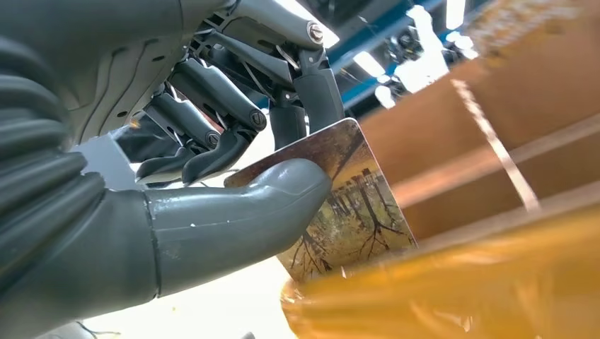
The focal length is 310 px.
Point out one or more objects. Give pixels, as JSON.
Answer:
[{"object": "room key", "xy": [347, 212]}]

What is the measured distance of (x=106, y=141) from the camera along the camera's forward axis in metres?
0.599

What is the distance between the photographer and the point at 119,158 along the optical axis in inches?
23.72
